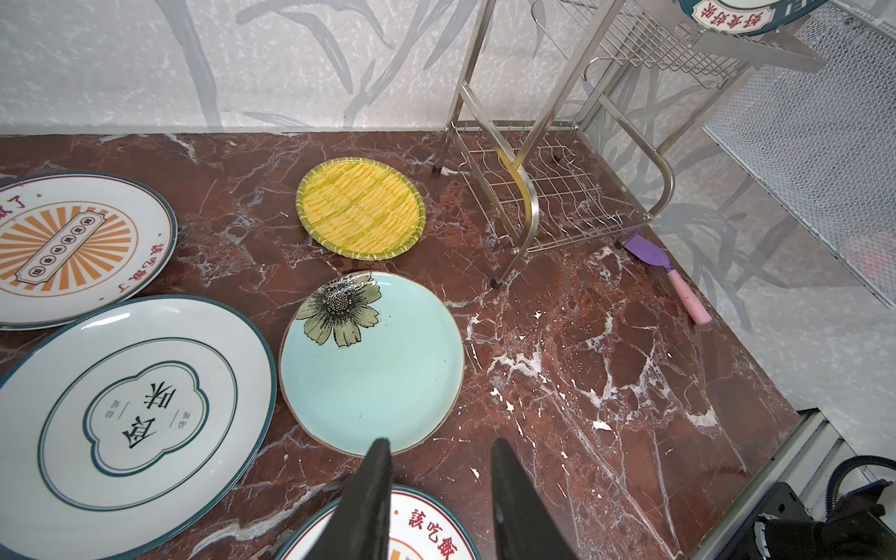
Operator: Which half of the photo would a careless crop have to discard to lose the ringed white plate located at 88,228, right or left?
Robot: left
Operator: Which side, right or left, should the arm veer to avoid clipping the ringed white plate located at 88,228?
Robot: right
